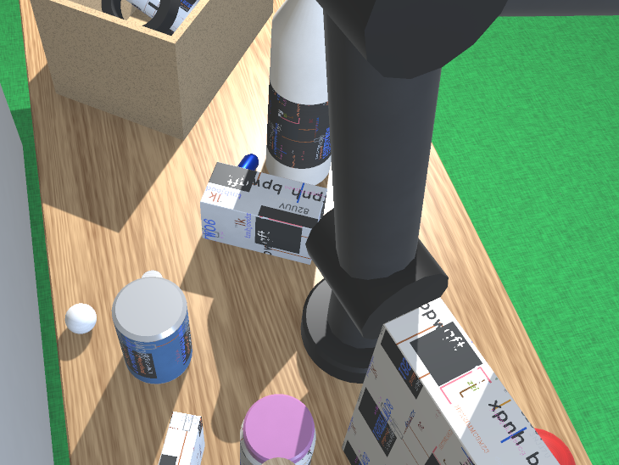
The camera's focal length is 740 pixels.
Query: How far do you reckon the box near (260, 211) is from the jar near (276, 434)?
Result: 30.2 centimeters
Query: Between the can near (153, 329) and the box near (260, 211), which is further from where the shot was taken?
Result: The box
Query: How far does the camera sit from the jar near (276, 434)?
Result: 63.2 centimeters
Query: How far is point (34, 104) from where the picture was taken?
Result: 102.7 centimeters
